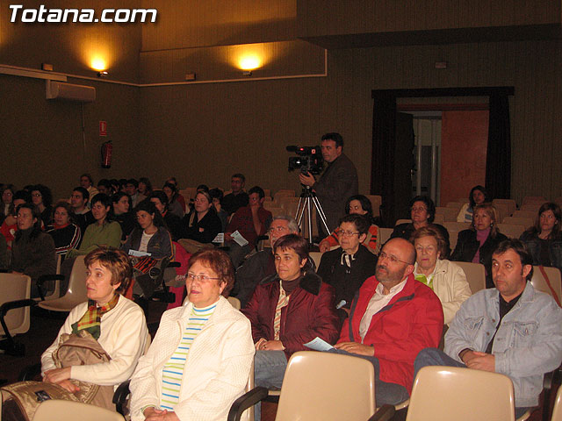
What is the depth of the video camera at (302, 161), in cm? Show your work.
Edge pixels: (288, 161), (323, 161)
True size ≈ 35.5 cm
Size in the image = 323 - 288 = 35 px
Focal length ≈ 570 px
Depth = focal length * true size / size in the image = 570 * 35.5 / 35 = 578.1 cm
